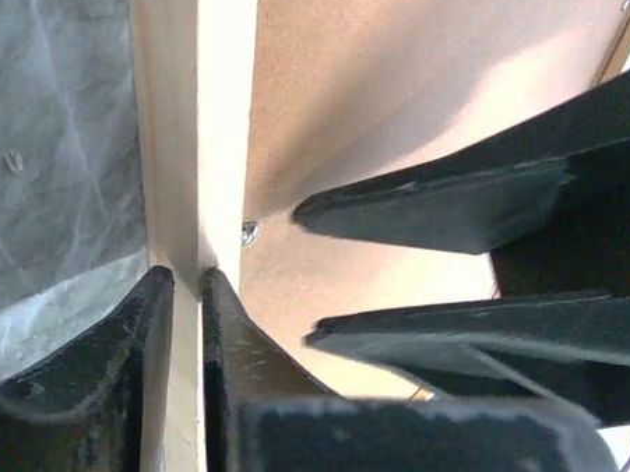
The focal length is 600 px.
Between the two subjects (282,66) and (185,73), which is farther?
(282,66)

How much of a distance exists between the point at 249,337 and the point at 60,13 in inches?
2.54

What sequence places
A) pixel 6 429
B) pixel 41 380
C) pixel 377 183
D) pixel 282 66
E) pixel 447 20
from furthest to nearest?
pixel 447 20, pixel 377 183, pixel 282 66, pixel 41 380, pixel 6 429

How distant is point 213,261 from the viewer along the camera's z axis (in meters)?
0.144

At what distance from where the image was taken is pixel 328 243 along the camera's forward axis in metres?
0.221

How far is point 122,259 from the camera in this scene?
0.485 feet

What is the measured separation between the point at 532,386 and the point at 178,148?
109 millimetres

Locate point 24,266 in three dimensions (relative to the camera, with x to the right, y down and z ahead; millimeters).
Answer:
(-63, 7, 123)

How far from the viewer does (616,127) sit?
159 mm

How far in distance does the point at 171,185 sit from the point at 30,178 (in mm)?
31

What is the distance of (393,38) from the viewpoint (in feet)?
0.577

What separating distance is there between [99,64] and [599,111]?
12.3cm

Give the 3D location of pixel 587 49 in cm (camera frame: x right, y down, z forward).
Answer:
(13.8, -9.7, 33.3)

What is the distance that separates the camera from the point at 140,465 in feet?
0.315

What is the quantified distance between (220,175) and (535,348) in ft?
0.270

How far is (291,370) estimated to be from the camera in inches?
3.36

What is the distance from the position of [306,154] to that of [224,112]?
0.060 metres

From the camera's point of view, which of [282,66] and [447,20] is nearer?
[282,66]

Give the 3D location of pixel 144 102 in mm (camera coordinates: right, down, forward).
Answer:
(-36, -28, 122)

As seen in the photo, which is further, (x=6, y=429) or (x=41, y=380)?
(x=41, y=380)

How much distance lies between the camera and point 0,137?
102mm

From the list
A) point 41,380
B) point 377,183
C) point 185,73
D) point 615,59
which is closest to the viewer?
point 41,380

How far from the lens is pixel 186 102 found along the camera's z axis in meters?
0.113
